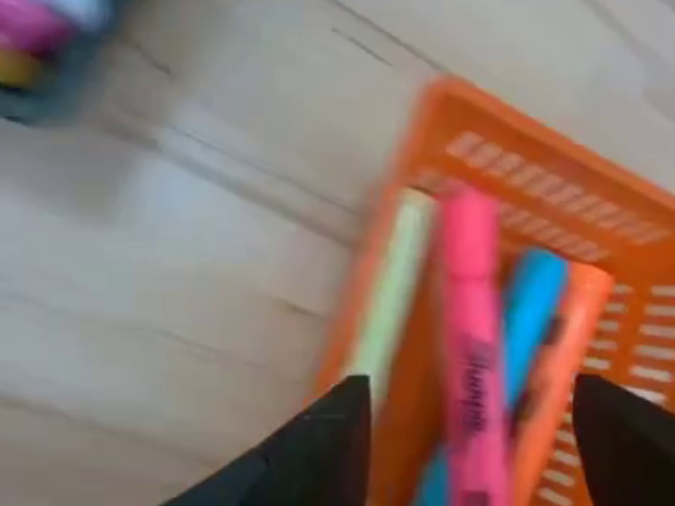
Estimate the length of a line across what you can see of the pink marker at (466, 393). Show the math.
True size ≈ 1.8 cm
Endpoints: (444, 394), (502, 393)
Apparent size = √((502 - 444)² + (394 - 393)²) = 58 px
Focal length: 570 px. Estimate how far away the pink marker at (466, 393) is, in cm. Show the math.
Depth = focal length × true size / apparent size = 570 × 1.8 / 58 = 17.7 cm
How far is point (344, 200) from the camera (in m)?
0.188
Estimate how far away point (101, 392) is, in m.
0.162
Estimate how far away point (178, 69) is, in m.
0.170
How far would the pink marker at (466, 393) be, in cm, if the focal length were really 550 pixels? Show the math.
Depth = focal length × true size / apparent size = 550 × 1.8 / 58 = 17.1 cm
